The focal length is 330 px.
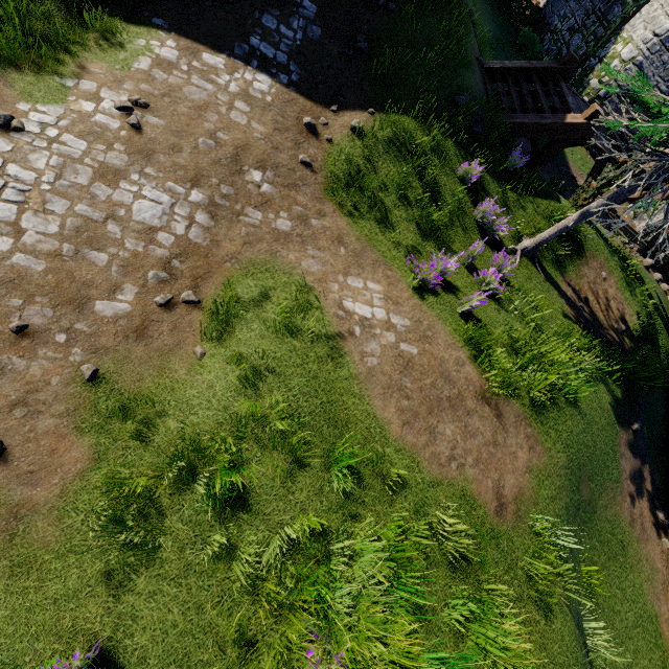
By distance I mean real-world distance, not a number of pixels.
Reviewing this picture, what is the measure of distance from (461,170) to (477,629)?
9.08 metres

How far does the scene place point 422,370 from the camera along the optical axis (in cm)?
570

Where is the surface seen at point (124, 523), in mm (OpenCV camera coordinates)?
(-2332, 2100, 3723)

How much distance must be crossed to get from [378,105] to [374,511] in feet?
28.2

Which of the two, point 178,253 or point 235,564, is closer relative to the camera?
point 235,564

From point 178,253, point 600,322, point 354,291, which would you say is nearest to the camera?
point 178,253

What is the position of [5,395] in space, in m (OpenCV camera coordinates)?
(-3.72, 0.69, 3.79)

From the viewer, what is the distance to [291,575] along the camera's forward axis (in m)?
3.85

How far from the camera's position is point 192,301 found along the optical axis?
16.9 feet

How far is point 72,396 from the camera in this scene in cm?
407

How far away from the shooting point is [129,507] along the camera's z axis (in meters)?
3.71

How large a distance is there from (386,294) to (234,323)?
113 inches

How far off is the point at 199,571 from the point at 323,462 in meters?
1.80

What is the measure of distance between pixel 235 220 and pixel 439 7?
8.90 metres

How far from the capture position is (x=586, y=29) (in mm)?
19219

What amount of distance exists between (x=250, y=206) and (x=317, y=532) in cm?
537

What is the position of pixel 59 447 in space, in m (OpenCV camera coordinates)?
(-3.16, 1.30, 3.84)

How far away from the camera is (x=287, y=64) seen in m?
7.43

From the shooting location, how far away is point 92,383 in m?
4.21

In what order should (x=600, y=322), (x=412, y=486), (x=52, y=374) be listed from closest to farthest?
(x=52, y=374) < (x=412, y=486) < (x=600, y=322)

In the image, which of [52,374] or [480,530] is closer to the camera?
[52,374]

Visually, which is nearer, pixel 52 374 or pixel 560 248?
pixel 52 374

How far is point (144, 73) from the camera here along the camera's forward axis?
6.00 metres
